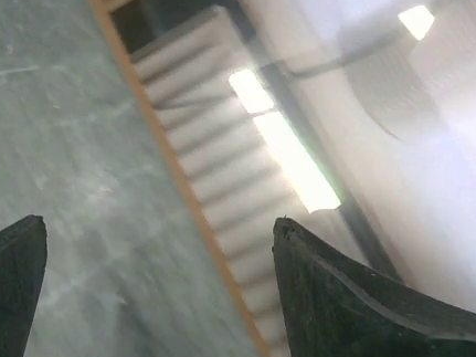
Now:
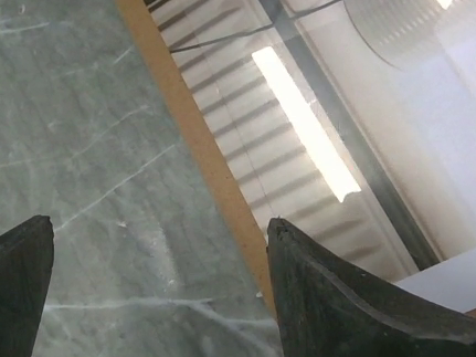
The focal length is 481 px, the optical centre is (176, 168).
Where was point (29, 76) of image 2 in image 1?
[14, 125]
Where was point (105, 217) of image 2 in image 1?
[100, 290]
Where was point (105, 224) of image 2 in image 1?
[100, 299]
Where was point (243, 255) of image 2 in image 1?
[263, 343]
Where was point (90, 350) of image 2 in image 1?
out of view
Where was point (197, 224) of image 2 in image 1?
[208, 304]
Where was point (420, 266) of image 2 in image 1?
out of view
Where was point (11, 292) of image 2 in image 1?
on the gripper
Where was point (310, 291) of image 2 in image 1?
on the gripper
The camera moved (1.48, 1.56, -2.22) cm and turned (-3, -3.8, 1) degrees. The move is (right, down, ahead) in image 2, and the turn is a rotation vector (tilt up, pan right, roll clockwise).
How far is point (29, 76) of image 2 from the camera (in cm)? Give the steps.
Match in image 1: (14, 125)
Lens distortion: small
With the camera's turn undone = (14, 125) rotated by (3, 3.8, -1) degrees = (47, 103)
Disparity in y = 103 - 76 = 27 px
Pixels from centre = 103 - 168 = -65 px
Depth = (focal length · move down - pixels from centre · move ahead) / disparity = (481 · 1.56 - (-65) · (-2.22)) / 27 = (750.36 - 144.3) / 27 = 606.06 / 27 = 22.4 cm
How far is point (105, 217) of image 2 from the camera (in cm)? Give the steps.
Match in image 1: (100, 290)
Lens distortion: small
With the camera's turn undone = (100, 290) rotated by (3, 3.8, -1) degrees = (135, 264)
Disparity in y = 264 - 217 = 47 px
Pixels from centre = 264 - 168 = 96 px
Depth = (focal length · move down - pixels from centre · move ahead) / disparity = (481 · 1.56 - 96 · (-2.22)) / 47 = (750.36 - (-213.12)) / 47 = 963.48 / 47 = 20.5 cm
